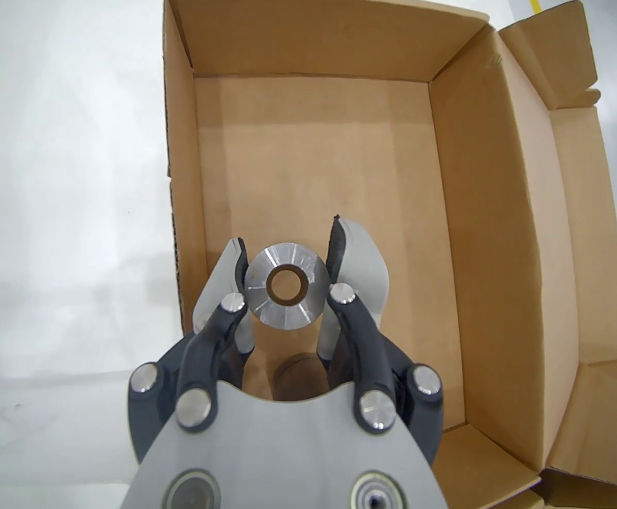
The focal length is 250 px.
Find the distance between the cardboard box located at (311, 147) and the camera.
18.8cm

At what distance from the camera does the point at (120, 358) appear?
16.3cm

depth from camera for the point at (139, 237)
16.6cm

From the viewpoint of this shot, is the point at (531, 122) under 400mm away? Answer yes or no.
yes

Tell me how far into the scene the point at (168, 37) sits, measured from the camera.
11.3cm

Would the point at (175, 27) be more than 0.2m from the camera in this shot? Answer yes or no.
no

